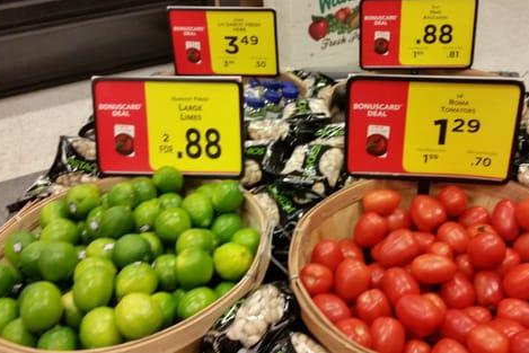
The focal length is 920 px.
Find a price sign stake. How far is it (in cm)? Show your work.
Pixel: (168, 125)
Edge pixels: (95, 118), (240, 130)
Apparent size = sqrt((240 - 95)^2 + (130 - 118)^2) = 145 px
Real size: about 18.5 cm
Distance = focal length * real size / apparent size = 920 * 18.5 / 145 = 117.4 cm
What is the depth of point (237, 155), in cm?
116.7
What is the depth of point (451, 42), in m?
1.423
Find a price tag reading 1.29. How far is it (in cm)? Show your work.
Pixel: (433, 126)
Edge pixels: (347, 126), (517, 124)
Apparent size = sqrt((517 - 347)^2 + (126 - 124)^2) = 170 px
Real size: about 20.4 cm
Distance = focal length * real size / apparent size = 920 * 20.4 / 170 = 110.4 cm
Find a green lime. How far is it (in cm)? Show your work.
Pixel: (41, 307)
Edge pixels: (34, 332), (46, 282)
Apparent size = sqrt((46 - 34)^2 + (332 - 282)^2) = 51 px
Real size: about 5.4 cm
Distance = focal length * real size / apparent size = 920 * 5.4 / 51 = 97.4 cm
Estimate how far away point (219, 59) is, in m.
1.444
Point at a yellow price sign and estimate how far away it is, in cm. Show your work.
Pixel: (225, 41)
Edge pixels: (172, 35), (276, 45)
Apparent size = sqrt((276 - 172)^2 + (45 - 35)^2) = 104 px
Real size: about 16.3 cm
Distance = focal length * real size / apparent size = 920 * 16.3 / 104 = 144.2 cm
